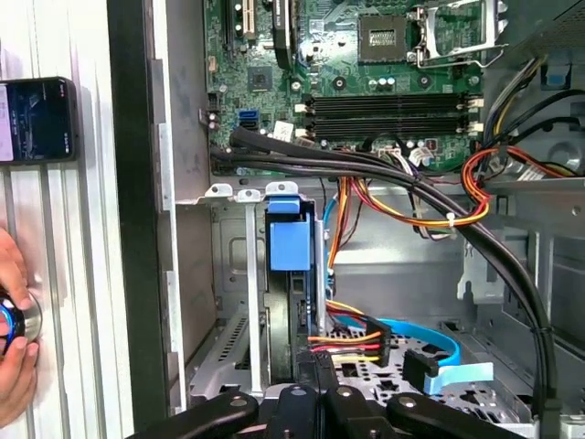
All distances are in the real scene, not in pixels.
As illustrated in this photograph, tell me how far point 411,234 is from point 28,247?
393mm

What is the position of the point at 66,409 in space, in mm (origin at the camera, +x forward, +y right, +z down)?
(385, -244, 200)

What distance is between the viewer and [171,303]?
0.630 feet

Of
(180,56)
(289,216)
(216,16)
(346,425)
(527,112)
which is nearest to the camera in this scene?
(346,425)

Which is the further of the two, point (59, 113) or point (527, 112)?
point (59, 113)

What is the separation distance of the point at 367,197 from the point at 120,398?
0.34 m

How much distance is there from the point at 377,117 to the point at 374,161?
7.1 cm

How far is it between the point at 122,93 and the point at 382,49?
235mm

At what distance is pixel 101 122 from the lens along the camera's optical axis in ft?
1.17

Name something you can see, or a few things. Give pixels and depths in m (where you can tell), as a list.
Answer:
- motherboard [384, 82]: 0.317 m
- blue data cable [452, 347]
- disk [290, 249]: 0.197 m

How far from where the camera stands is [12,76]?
355mm

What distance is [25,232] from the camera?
372 mm

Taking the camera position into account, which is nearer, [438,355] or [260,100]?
[438,355]

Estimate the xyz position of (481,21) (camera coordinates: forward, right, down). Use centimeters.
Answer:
(31.0, 16.3, -17.5)

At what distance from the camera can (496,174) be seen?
31.2 centimetres

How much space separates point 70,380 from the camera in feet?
1.26

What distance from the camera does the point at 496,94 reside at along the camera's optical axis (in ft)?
1.08

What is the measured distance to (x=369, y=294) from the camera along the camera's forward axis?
14.07 inches
